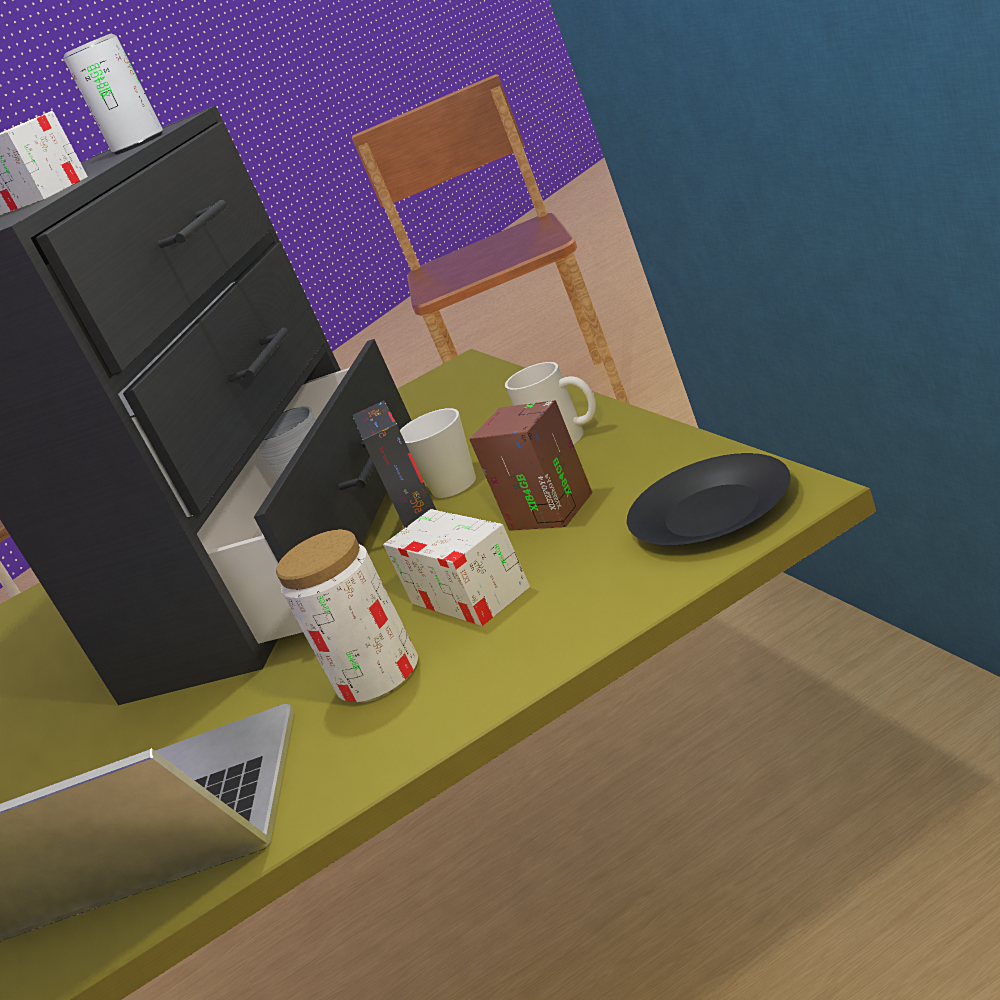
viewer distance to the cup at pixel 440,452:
4.9ft
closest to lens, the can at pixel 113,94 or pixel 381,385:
the can at pixel 113,94
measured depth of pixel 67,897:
3.4ft
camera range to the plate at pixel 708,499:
4.2ft
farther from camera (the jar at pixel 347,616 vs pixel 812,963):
pixel 812,963
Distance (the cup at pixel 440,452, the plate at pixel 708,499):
1.2ft
